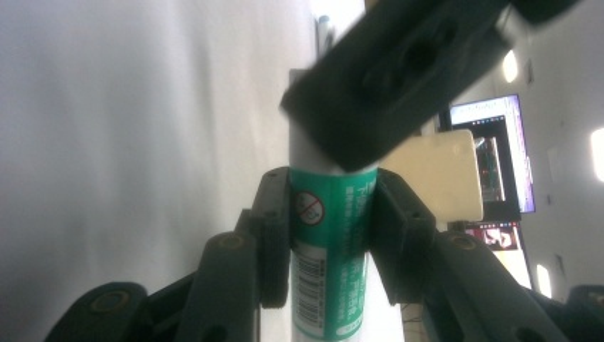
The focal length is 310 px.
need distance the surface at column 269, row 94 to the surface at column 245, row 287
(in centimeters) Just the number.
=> 13.6
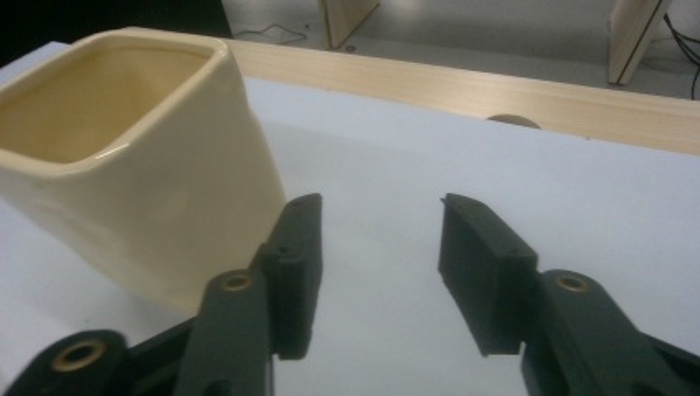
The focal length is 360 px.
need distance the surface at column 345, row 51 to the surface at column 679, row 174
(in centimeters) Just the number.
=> 166.2
